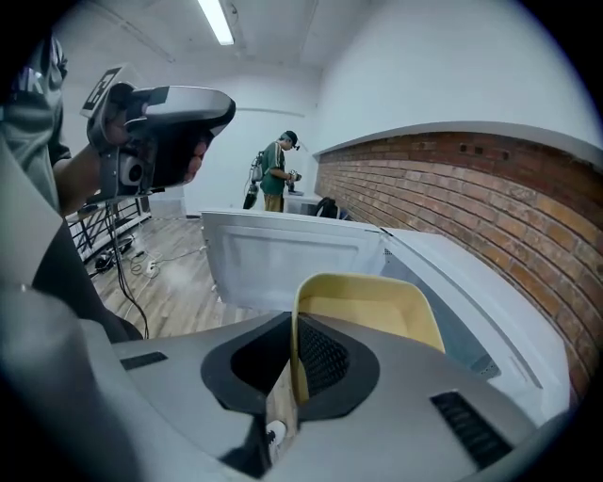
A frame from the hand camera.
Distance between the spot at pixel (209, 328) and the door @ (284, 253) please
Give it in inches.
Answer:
That's roughly 44.0 in.
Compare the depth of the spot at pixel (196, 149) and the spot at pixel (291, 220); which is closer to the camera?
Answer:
The spot at pixel (196, 149) sits closer.
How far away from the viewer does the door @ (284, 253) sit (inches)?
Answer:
It's 10.7 in away.
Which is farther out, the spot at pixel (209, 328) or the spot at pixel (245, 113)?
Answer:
The farther one is the spot at pixel (245, 113).
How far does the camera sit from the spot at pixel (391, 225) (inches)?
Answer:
The camera is 31.7 in from the spot at pixel (391, 225).
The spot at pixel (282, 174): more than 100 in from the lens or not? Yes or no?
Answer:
No.
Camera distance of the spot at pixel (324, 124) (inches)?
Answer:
Roughly 63.2 in.
